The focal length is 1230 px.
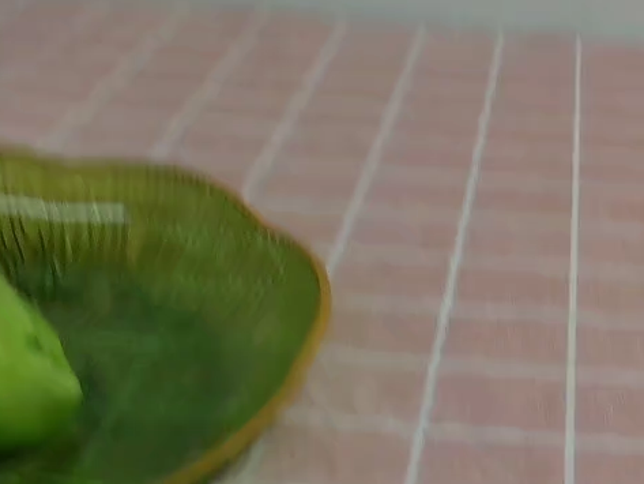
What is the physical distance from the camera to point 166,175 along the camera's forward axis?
437mm

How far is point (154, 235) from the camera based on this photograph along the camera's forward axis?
16.60 inches

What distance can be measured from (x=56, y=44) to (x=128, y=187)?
19.3 centimetres

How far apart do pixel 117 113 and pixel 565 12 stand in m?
0.260

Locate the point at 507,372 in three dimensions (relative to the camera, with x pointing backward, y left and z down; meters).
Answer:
(-0.357, -0.053, 0.038)

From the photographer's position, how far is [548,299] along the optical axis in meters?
0.390

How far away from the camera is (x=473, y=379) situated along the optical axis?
355 millimetres

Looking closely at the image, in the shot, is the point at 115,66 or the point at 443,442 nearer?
the point at 443,442

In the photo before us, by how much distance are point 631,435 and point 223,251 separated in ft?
0.463

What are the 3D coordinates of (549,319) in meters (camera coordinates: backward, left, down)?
(-0.381, -0.070, 0.024)

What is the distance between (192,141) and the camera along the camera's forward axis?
1.714ft

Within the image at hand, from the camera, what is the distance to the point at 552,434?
1.091 feet

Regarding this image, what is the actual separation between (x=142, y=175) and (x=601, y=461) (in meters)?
0.196

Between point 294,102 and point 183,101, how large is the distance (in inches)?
1.86

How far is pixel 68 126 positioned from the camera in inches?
21.11

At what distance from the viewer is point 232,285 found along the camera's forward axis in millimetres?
387

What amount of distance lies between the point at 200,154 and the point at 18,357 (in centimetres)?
18.1

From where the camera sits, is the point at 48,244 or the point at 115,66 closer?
the point at 48,244

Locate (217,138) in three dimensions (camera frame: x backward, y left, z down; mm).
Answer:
(-524, 42, -42)

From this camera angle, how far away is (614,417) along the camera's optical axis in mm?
337
